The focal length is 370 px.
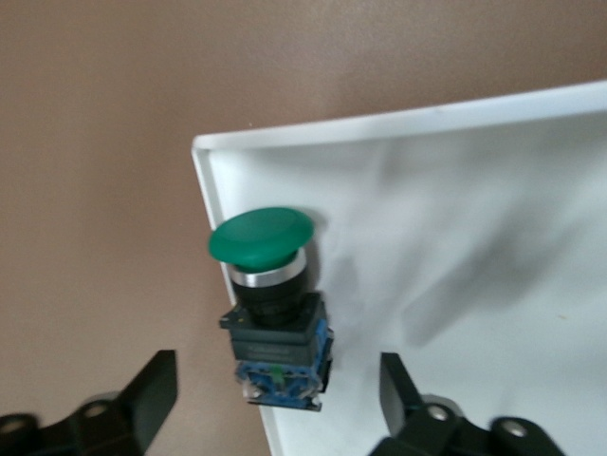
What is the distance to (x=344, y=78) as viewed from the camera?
0.195 metres

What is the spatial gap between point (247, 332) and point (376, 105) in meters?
0.133

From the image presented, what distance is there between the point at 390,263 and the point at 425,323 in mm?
39

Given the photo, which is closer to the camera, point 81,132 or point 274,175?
point 274,175

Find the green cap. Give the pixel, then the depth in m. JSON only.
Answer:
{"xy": [261, 235], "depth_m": 0.155}

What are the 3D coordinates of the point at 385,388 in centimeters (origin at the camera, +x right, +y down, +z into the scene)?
(3.0, 6.0, 13.8)

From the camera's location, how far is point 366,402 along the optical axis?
0.222 metres

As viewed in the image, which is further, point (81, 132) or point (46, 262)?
point (46, 262)

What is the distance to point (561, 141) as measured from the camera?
145 millimetres

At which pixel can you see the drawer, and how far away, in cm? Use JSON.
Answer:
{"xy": [474, 238], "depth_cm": 16.8}

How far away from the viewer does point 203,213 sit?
0.245 metres

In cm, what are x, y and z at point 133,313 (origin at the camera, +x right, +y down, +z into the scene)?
(-14.0, 6.8, 29.6)

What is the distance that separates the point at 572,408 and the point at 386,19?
0.720ft

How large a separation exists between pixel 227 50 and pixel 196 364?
0.775 feet

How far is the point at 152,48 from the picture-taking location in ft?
0.696

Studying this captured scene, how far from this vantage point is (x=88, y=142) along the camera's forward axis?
9.65 inches

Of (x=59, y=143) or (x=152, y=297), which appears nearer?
(x=59, y=143)

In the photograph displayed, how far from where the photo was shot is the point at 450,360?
195 millimetres

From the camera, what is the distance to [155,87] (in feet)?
0.724
